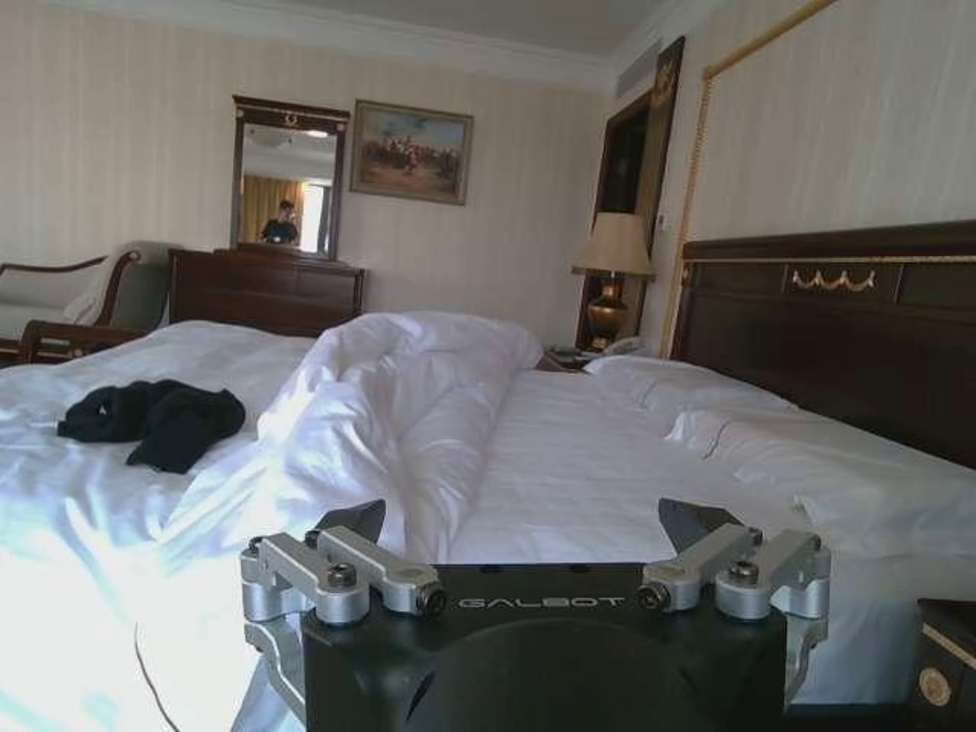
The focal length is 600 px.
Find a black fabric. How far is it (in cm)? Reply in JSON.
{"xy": [177, 420], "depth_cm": 98.5}
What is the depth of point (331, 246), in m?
4.102
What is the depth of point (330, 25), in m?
3.888
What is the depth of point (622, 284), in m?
3.141
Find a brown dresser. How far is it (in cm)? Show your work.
Position in the image: (285, 293)
Endpoints: (170, 285), (362, 298)
Size in the image = sqrt((362 - 170)**2 + (298 - 285)**2) = 192 px
Real size ~ 114.3 cm
Distance from the camera = focal length * real size / size in the image = 600 * 114.3 / 192 = 357.2 cm
